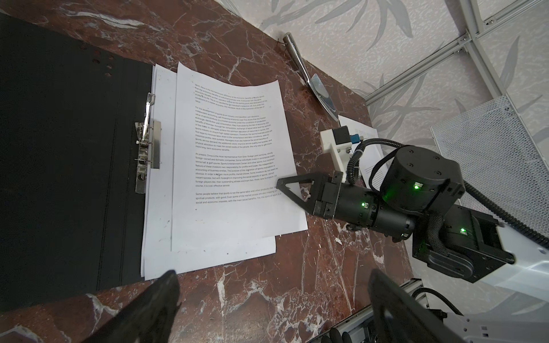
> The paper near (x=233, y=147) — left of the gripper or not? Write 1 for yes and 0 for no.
1
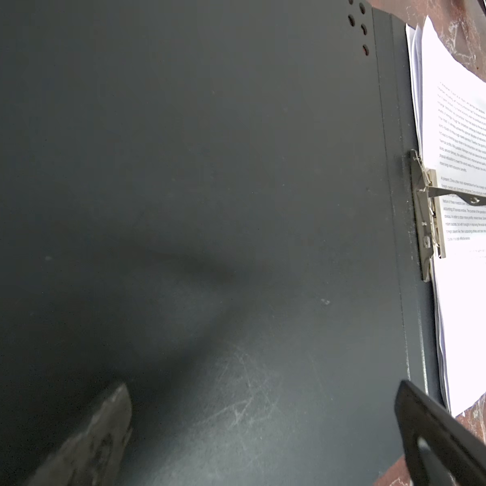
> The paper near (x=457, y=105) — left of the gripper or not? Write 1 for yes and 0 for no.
0
